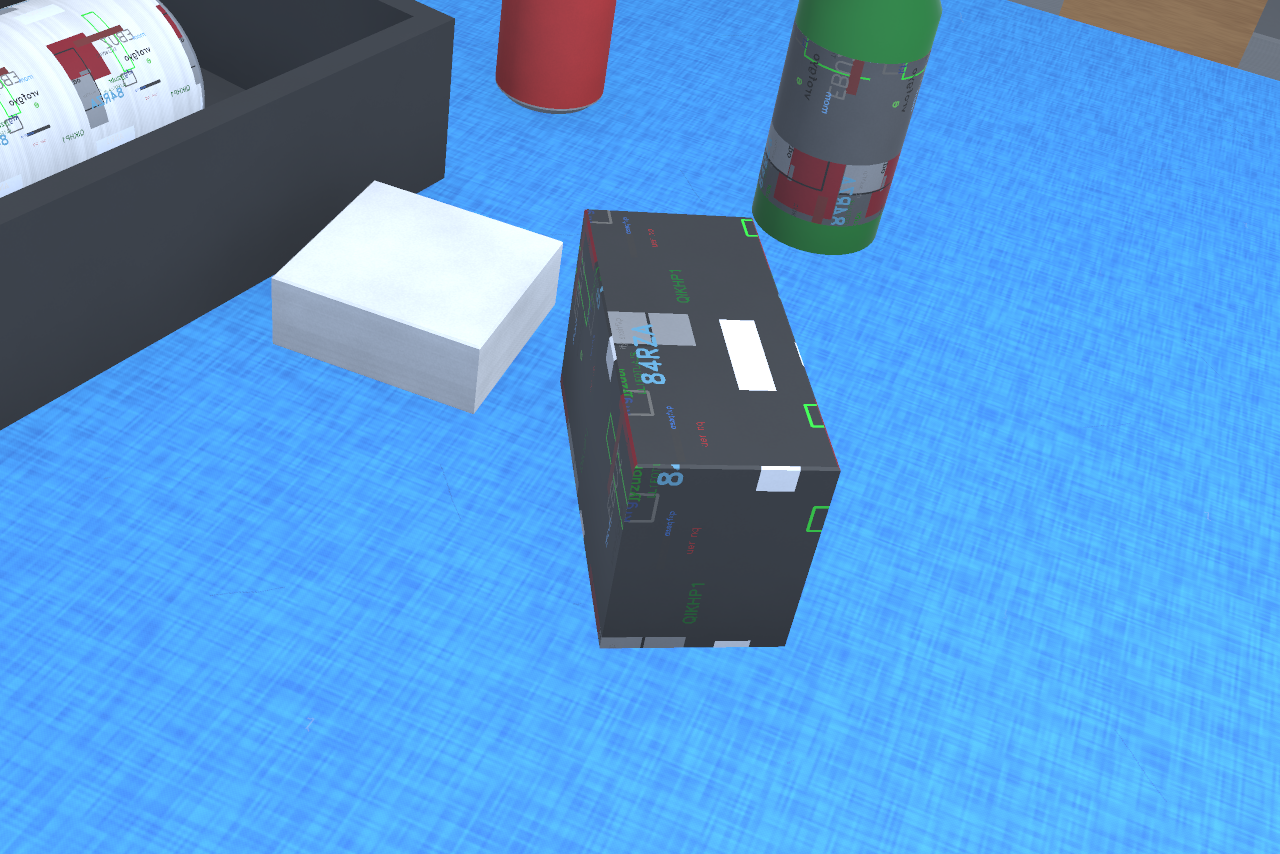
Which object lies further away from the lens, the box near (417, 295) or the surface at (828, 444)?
Looks like the box near (417, 295).
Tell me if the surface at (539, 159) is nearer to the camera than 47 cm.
no
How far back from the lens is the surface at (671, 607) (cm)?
The camera is 43.4 cm from the surface at (671, 607).
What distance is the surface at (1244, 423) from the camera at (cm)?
It's roughly 58.3 cm from the lens.
